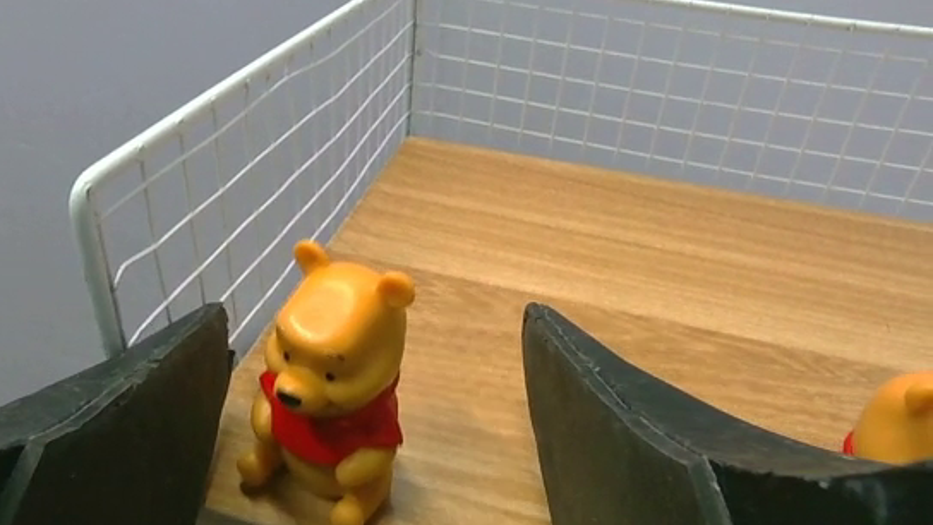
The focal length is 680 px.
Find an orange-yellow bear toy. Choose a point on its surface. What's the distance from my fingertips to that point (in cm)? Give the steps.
Where the fingertips would meet: pixel (372, 320), depth ≈ 14.9 cm
Orange-yellow bear toy: pixel (325, 412), depth ≈ 11.4 cm
Forward = object depth - fingertip depth = 11.4 - 14.9 = -3.5 cm
Right of the fingertips ≈ -0.7 cm
Down from the fingertips ≈ 1.1 cm
Straight-line distance = √(forward² + right² + down²) = √((-3.5)² + (-0.7)² + 1.1²) = 3.7 cm
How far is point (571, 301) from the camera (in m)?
0.196
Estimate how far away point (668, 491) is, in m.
0.067
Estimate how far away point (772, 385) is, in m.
0.171
